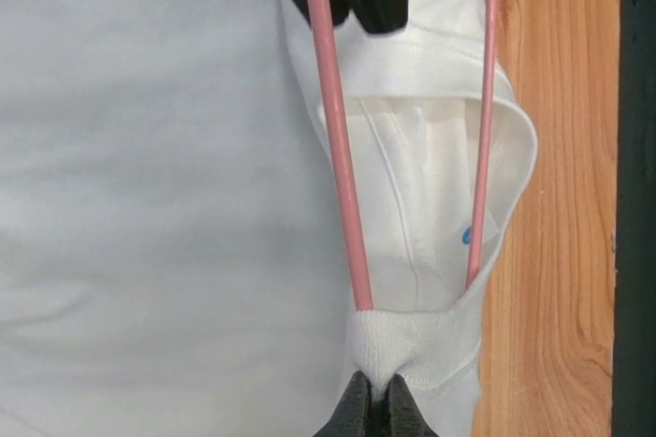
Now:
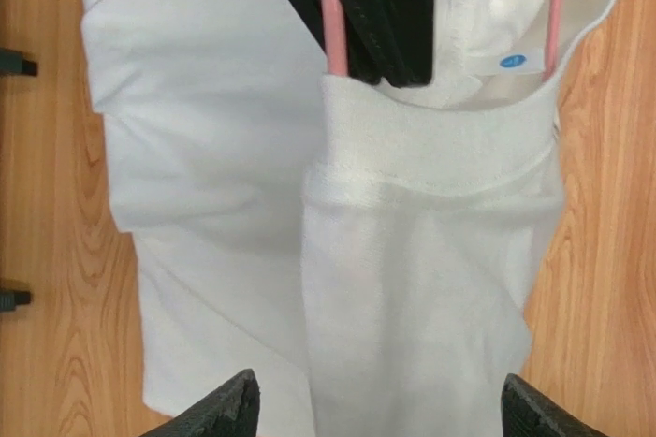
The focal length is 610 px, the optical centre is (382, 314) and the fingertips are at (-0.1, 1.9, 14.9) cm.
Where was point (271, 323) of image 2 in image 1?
out of view
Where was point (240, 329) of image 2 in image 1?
out of view
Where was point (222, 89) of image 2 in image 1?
[30, 164]
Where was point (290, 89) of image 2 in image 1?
[122, 158]
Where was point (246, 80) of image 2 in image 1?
[63, 151]
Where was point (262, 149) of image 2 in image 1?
[91, 235]
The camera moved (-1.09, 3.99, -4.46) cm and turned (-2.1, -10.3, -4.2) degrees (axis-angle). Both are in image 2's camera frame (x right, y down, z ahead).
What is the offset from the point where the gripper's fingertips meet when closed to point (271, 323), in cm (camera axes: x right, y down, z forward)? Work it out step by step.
Same point in image 1: out of view, so can't triangulate
Depth by eye ≈ 34.1 cm
Right of the camera = (x - centre x) × depth / focal length = (271 - 382) × 34.1 / 610 = -6.2 cm
Down from the camera = (y - centre y) × depth / focal length = (323 - 314) × 34.1 / 610 = 0.5 cm
From the fingertips = (right, down, depth) - fingertips = (-6.2, 0.5, 34.1) - (-0.1, 1.9, 14.9) = (-6.1, -1.4, 19.2) cm
Is that point where the fingertips would close? no
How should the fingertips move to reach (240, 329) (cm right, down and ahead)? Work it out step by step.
Same point in image 1: out of view, so can't triangulate
Depth by eye ≈ 34.6 cm
Right of the camera = (x - centre x) × depth / focal length = (240 - 382) × 34.6 / 610 = -8.1 cm
Down from the camera = (y - centre y) × depth / focal length = (329 - 314) × 34.6 / 610 = 0.9 cm
From the fingertips = (right, down, depth) - fingertips = (-8.1, 0.9, 34.6) - (-0.1, 1.9, 14.9) = (-8.0, -1.0, 19.7) cm
Is that point where the fingertips would close? no
